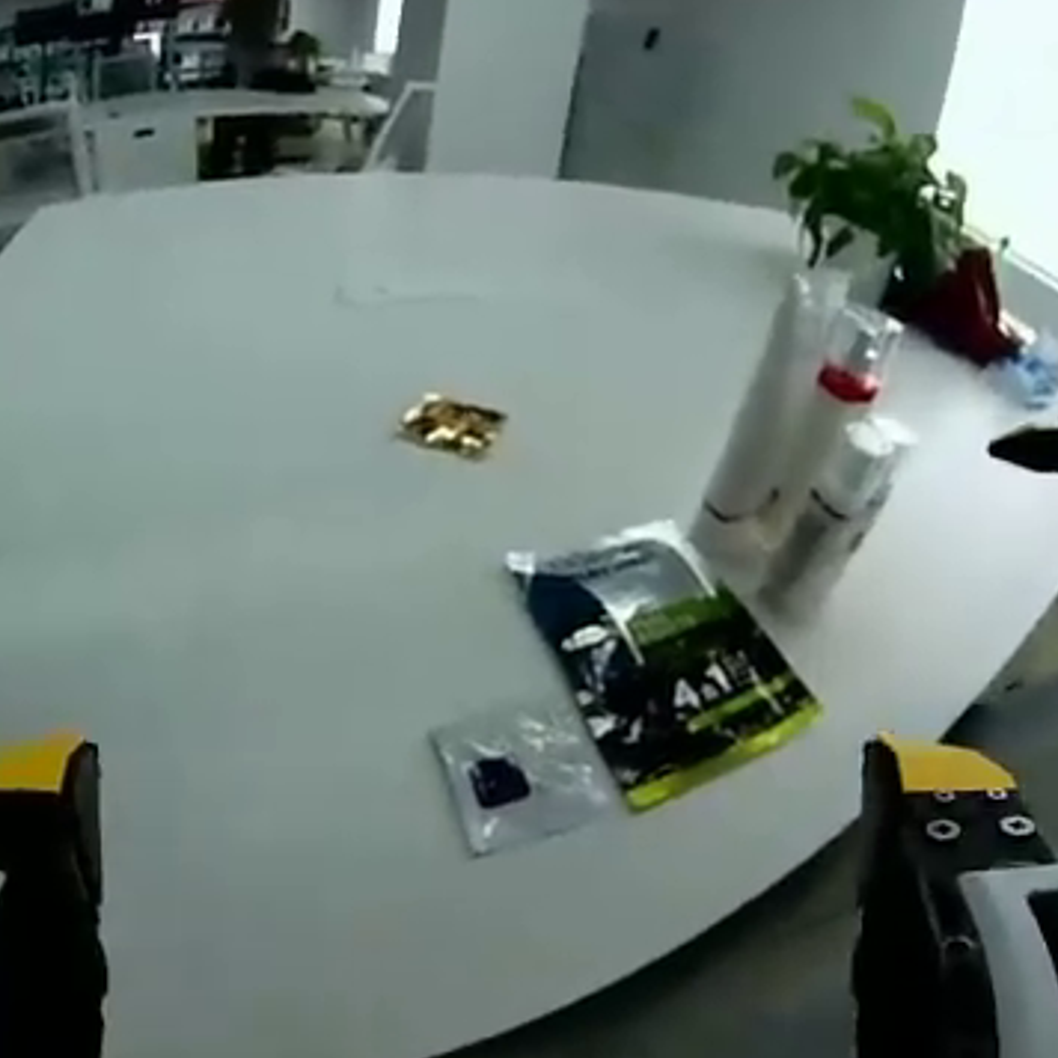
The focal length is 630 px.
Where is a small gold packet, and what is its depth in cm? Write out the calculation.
Position in the image: (444, 423)
Edges: (405, 413), (494, 438)
Size in pixels = sqrt((494 - 405)^2 + (438 - 413)^2) = 92 px
True size: about 6.8 cm
Distance from the camera = focal length * true size / size in pixels = 630 * 6.8 / 92 = 46.6 cm
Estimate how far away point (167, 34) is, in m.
3.24
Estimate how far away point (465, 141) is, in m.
2.70
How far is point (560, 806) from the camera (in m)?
0.24
